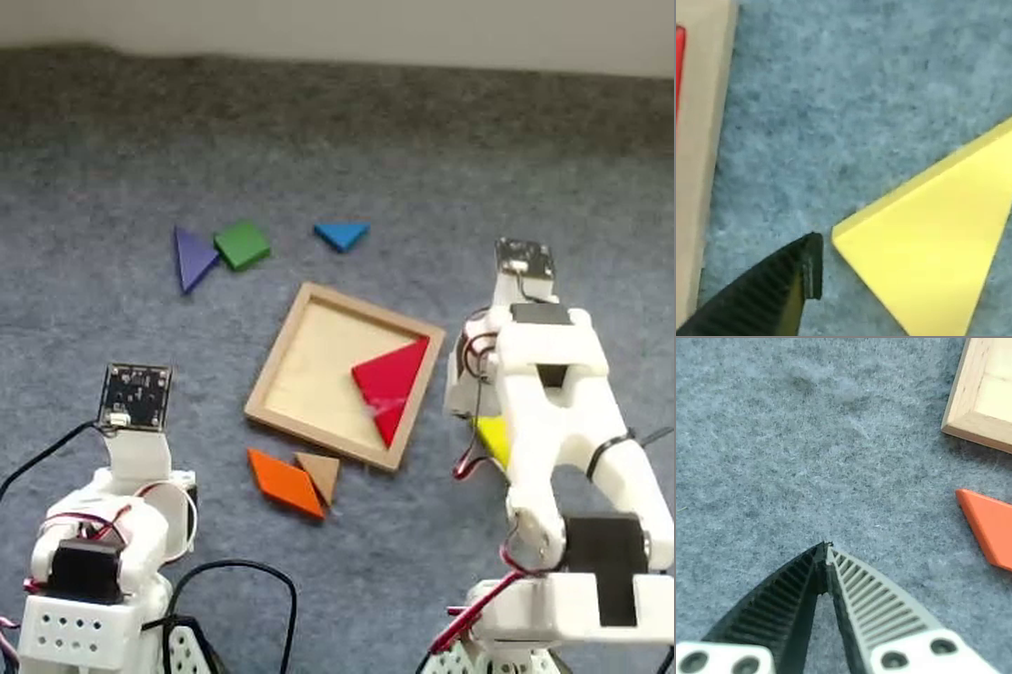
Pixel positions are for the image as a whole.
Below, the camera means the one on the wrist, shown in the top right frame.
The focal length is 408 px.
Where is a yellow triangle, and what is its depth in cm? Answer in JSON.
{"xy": [939, 250], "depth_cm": 12.5}
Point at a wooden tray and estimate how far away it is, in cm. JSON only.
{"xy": [702, 131], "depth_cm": 11.2}
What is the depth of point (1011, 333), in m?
0.144
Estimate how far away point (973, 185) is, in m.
0.117
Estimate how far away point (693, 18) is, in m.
0.102
